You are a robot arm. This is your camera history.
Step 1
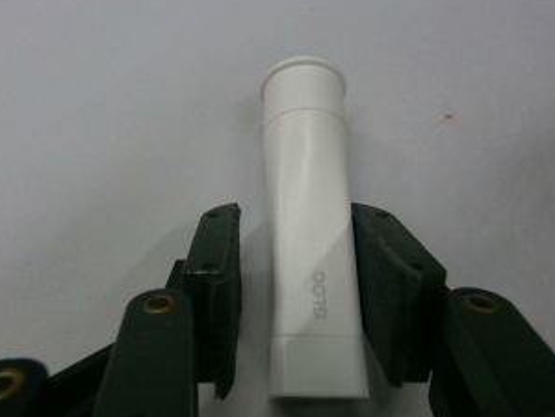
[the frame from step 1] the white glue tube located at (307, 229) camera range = 3 inches
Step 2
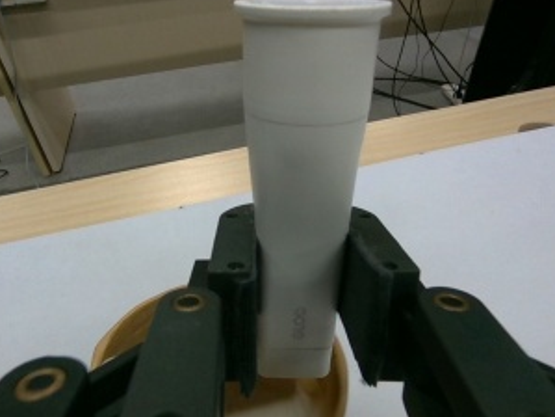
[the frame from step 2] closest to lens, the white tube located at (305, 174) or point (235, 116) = the white tube located at (305, 174)
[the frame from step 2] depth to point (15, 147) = 66 inches
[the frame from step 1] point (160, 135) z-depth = 5 inches
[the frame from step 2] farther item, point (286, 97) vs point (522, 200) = point (522, 200)
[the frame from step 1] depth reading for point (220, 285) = 3 inches
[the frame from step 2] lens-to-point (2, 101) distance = 81 inches
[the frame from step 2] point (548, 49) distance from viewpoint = 46 inches
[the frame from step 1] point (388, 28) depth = 6 inches
